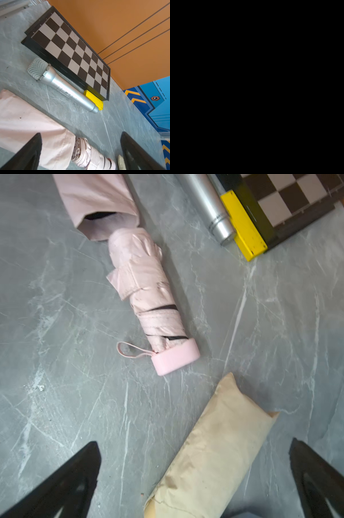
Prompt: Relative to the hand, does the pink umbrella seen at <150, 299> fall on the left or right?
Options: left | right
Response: left

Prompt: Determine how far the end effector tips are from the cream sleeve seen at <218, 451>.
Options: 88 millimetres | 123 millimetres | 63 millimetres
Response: 123 millimetres

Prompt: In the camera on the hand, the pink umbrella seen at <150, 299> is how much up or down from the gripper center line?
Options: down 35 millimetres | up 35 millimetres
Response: up 35 millimetres

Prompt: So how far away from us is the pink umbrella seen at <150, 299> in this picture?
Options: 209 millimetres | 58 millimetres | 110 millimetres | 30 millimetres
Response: 209 millimetres

